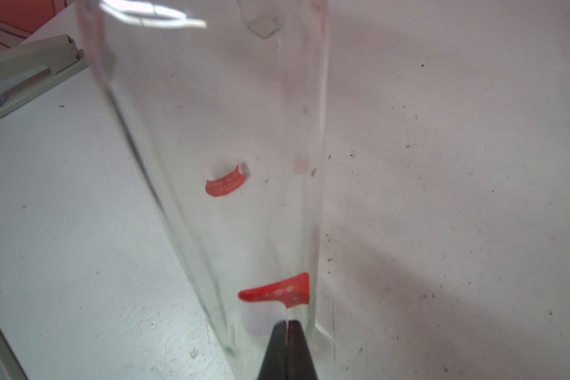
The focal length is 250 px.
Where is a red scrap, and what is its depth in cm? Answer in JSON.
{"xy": [224, 184], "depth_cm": 24.8}
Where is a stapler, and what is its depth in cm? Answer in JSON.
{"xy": [27, 66], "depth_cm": 32.4}
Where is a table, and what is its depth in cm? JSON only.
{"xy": [482, 204], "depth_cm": 21.2}
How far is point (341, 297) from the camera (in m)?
0.199
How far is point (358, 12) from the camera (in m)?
0.331
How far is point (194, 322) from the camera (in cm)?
20.7
